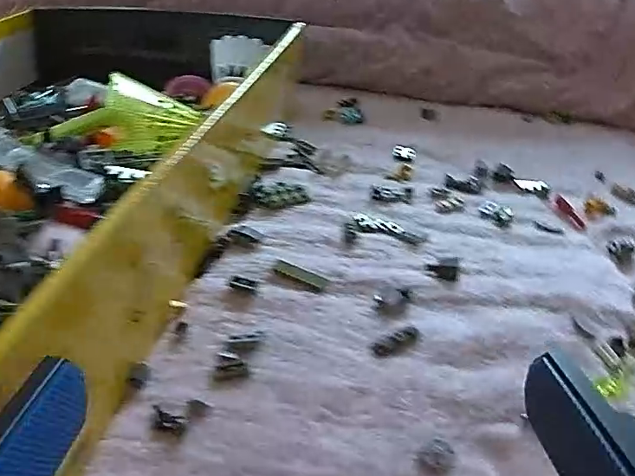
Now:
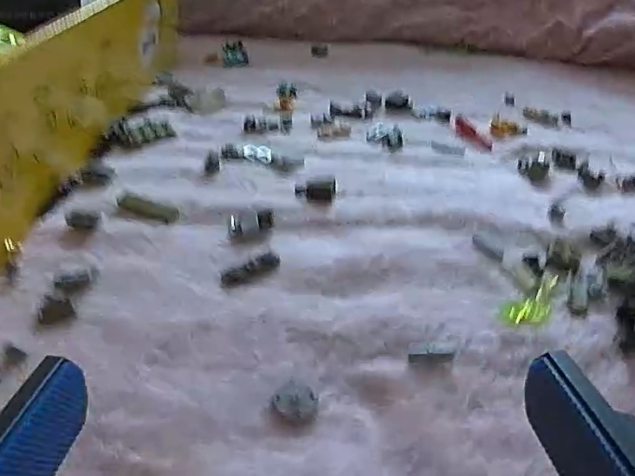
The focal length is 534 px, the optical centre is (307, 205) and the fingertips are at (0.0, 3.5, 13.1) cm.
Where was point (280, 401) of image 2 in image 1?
[427, 455]
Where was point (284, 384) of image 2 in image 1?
[429, 442]
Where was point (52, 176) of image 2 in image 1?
[205, 235]
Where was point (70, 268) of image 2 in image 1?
[238, 330]
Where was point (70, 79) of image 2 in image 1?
[226, 148]
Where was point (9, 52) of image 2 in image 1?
[184, 127]
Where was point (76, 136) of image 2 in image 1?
[221, 195]
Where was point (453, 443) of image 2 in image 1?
out of view
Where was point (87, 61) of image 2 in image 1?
[239, 130]
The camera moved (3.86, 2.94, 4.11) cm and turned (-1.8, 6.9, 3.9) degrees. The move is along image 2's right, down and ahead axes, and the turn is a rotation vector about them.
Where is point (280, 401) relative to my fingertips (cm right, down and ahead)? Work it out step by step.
In image 1: (427, 455)
Lens distortion: too large to triangulate
Estimated depth ≈ 15.9 cm
Right of the camera ≈ -0.9 cm
Down from the camera ≈ 6.1 cm
From the fingertips = (right, down, depth) - fingertips = (-0.9, 6.1, 15.9) - (0.0, 3.5, 13.1) = (-0.9, 2.6, 2.8) cm
Between the fingers? no
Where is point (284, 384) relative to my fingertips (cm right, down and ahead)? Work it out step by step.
In image 1: (429, 442)
Lens distortion: too large to triangulate
Estimated depth ≈ 16.5 cm
Right of the camera ≈ -0.7 cm
Down from the camera ≈ 5.8 cm
From the fingertips = (right, down, depth) - fingertips = (-0.7, 5.8, 16.5) - (0.0, 3.5, 13.1) = (-0.7, 2.3, 3.4) cm
Between the fingers? no
